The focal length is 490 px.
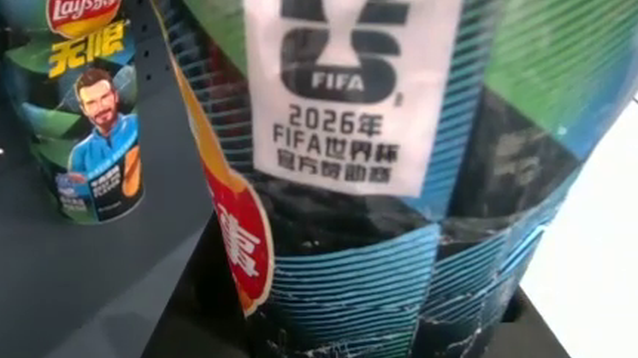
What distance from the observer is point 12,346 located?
0.848 feet

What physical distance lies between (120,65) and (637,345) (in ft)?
1.484

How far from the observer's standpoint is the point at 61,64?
0.249m

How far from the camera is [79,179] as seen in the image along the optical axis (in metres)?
0.295

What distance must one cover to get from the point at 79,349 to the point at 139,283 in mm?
55

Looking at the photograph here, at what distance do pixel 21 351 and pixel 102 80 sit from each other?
15.9 cm

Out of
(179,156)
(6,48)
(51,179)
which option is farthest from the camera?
(179,156)

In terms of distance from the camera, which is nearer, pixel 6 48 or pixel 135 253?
pixel 6 48

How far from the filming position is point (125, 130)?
301mm

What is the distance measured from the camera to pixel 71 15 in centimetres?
23.6

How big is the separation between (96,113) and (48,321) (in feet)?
0.415

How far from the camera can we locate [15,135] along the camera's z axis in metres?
0.350

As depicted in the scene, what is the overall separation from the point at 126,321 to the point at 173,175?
0.137 m

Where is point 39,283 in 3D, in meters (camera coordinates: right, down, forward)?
(-0.176, 0.065, 0.292)

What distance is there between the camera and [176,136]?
1.398 ft

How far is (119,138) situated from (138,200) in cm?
5.9

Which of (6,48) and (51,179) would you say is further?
(51,179)

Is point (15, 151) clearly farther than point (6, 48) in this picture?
Yes

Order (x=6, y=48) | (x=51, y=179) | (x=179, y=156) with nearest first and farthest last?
(x=6, y=48) < (x=51, y=179) < (x=179, y=156)

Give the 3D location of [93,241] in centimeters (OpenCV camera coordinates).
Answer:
(-15.5, 4.3, 32.4)

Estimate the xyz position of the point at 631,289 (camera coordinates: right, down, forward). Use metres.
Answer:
(0.288, 0.102, 0.456)

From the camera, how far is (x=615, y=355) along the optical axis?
399 millimetres

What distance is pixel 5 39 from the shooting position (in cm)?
23.3
